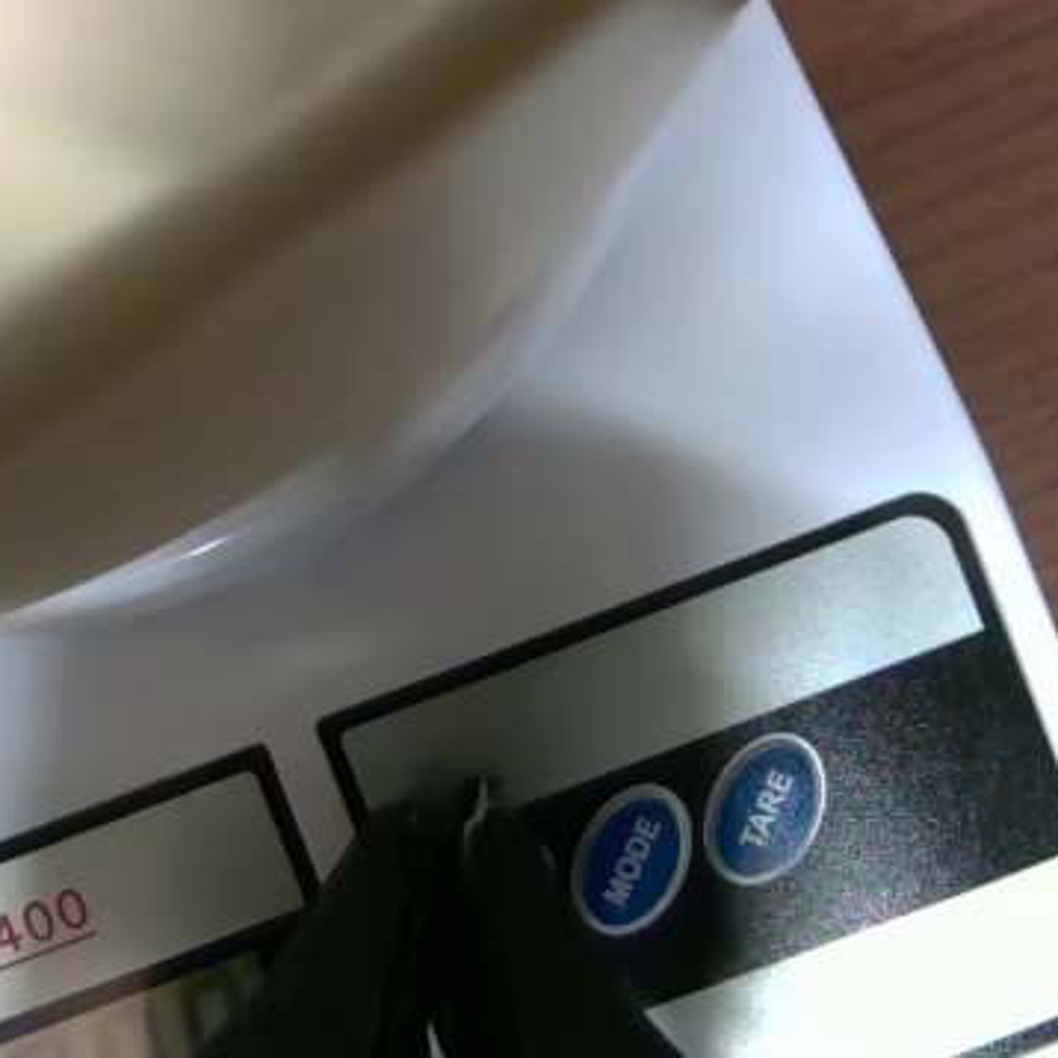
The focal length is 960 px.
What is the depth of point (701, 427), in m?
0.096
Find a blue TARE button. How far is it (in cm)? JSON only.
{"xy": [772, 787], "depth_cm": 9.4}
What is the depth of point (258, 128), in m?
0.103
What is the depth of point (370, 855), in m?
0.081
